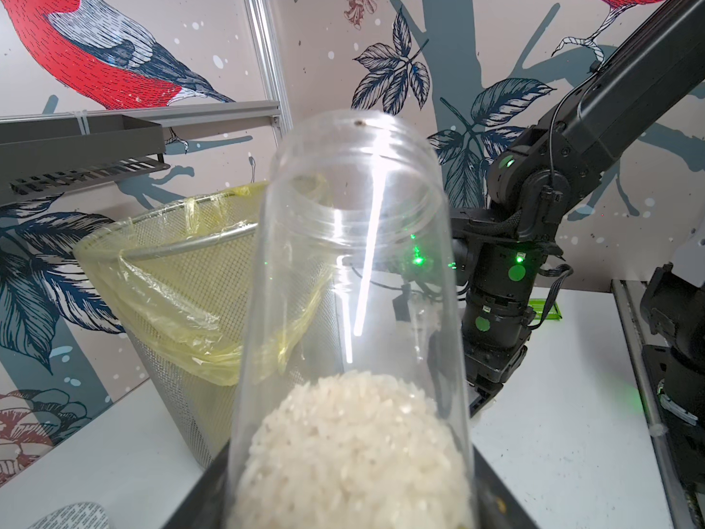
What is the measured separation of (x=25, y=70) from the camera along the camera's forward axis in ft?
1.515

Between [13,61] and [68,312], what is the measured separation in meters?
0.357

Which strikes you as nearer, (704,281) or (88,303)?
(704,281)

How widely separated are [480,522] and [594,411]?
426 millimetres

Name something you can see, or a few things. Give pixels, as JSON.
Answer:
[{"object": "open jar", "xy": [352, 252]}]

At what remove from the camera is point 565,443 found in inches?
14.33

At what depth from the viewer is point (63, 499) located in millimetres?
401

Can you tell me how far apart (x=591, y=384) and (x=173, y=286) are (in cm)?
49.7

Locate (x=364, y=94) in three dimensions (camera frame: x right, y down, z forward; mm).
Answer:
(26, -352, 704)

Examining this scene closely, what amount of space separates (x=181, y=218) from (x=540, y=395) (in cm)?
53.0

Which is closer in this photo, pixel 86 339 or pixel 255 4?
pixel 86 339

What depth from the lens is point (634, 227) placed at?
22.56 inches

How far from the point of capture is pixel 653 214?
552 millimetres

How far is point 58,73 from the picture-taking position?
0.493 meters

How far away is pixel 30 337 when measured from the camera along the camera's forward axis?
0.485 metres

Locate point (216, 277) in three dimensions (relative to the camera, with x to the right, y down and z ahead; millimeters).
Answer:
(-113, 10, 268)

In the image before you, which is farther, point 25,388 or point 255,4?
point 255,4

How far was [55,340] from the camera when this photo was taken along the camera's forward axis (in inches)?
20.13
